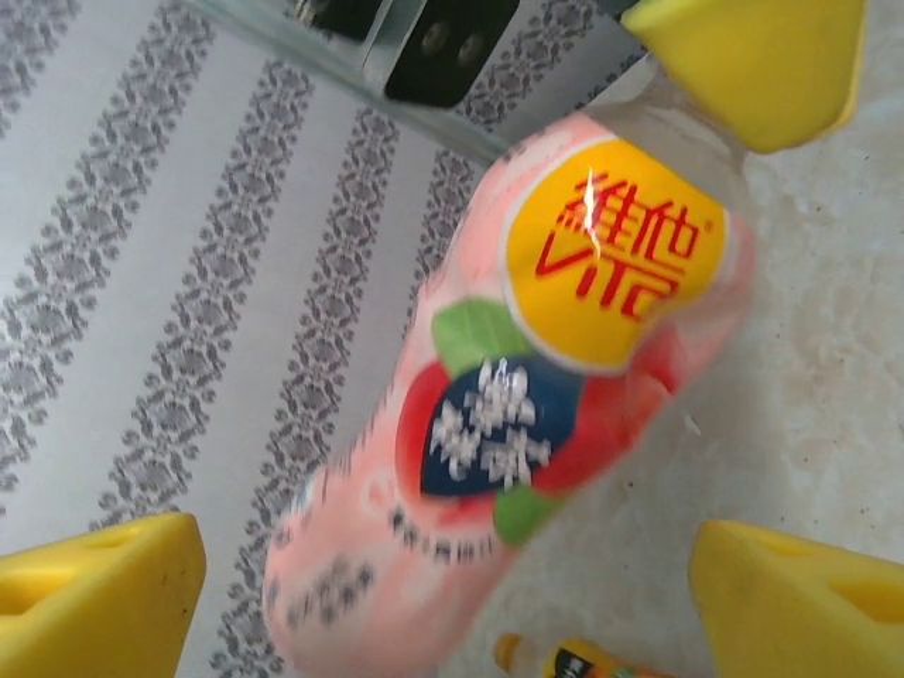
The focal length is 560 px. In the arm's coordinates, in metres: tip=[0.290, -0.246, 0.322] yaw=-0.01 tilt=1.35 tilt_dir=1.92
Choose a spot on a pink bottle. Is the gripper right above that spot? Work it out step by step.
Pink bottle: pixel (591, 283)
Where the gripper would land: right of the picture
Offset right in the picture ~ 0.033 m, ignoring height (the point only appears left of the landing spot because of the viewpoint)
Offset up in the picture ~ 0.041 m
Picture right, in the arm's axes = (cos(yaw), sin(yaw)) = (cos(-0.01), sin(-0.01)) = (1.000, -0.010)
Picture up, in the arm's axes = (-sin(yaw), cos(yaw)) = (0.010, 1.000)
Move = offset right * picture right + offset up * picture up = 0.033 * (1.000, -0.010) + 0.041 * (0.010, 1.000) = (0.033, 0.041) m
Target = tip + move = (0.290, -0.246) + (0.033, 0.041) = (0.323, -0.205) m
Distance to move = sqrt(0.033**2 + 0.041**2) = 0.053 m
Lined up (within 0.02 m)? 0.053 >= 0.02, so no
